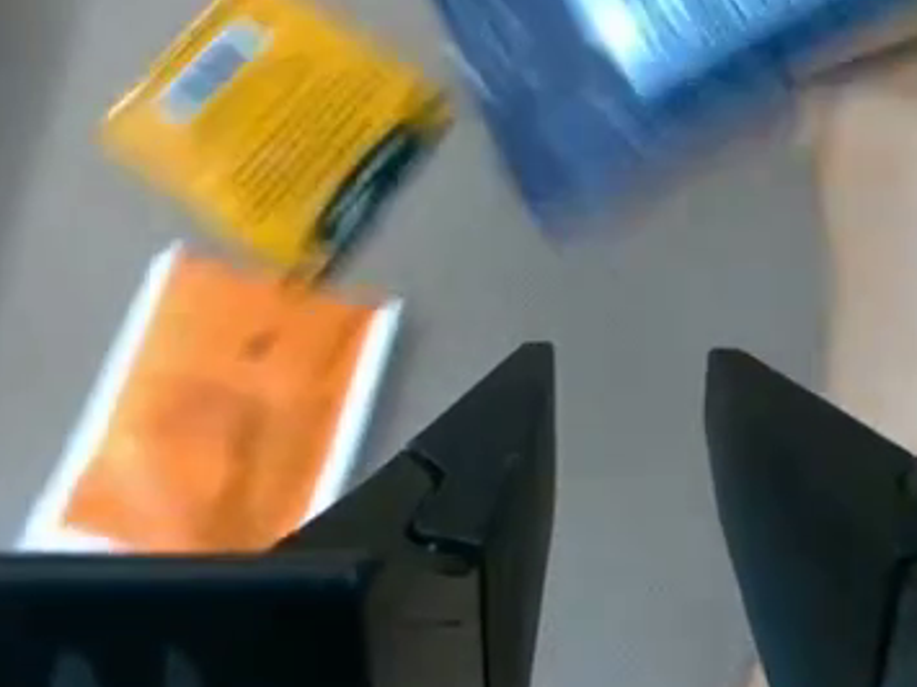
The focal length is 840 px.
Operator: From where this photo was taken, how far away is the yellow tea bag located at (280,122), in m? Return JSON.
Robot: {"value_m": 0.215}
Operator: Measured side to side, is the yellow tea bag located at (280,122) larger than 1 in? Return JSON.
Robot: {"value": true}
